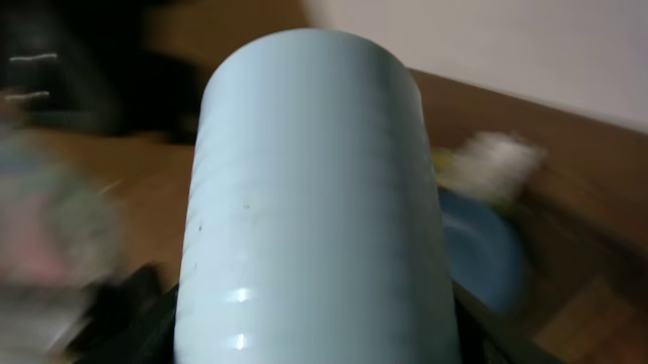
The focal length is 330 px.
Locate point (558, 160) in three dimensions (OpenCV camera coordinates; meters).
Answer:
(0.351, -0.030, 0.482)

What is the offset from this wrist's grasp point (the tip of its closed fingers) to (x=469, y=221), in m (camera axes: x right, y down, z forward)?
(0.206, 0.023, 0.359)

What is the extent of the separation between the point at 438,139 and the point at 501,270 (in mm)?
270

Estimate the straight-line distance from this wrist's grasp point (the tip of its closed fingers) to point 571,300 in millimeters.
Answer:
399

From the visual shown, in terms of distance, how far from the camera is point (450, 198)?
0.48m

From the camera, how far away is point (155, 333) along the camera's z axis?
0.211 ft

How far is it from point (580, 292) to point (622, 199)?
0.476ft

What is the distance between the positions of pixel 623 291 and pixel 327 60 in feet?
1.48

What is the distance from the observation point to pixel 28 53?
16.6 centimetres

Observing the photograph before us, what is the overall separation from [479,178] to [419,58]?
0.38 meters

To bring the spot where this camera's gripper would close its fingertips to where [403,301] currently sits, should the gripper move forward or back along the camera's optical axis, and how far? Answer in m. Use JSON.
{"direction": "back", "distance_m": 0.035}

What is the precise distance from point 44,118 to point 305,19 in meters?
0.97

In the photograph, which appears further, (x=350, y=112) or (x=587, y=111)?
(x=587, y=111)

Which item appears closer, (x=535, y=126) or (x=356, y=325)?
(x=356, y=325)

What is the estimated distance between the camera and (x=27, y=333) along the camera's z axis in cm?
36.5

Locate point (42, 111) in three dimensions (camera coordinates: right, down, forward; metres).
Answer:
(-0.148, -0.037, 0.173)

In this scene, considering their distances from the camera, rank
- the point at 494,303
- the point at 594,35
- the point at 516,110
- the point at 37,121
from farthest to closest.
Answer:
the point at 516,110, the point at 594,35, the point at 494,303, the point at 37,121

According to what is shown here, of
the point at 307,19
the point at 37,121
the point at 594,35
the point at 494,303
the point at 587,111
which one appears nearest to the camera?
the point at 37,121

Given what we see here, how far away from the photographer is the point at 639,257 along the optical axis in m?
0.36

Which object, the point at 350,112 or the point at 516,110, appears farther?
the point at 516,110

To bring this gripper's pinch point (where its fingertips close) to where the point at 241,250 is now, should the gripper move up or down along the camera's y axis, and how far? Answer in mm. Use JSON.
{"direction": "up", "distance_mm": 21}

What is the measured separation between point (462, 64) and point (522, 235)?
38.4 centimetres

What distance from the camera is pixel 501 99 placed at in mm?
605

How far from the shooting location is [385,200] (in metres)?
0.07

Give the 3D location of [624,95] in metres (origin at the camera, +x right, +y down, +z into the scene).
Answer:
(0.436, -0.122, 0.468)

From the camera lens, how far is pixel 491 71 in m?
0.61

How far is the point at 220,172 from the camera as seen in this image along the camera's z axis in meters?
0.07
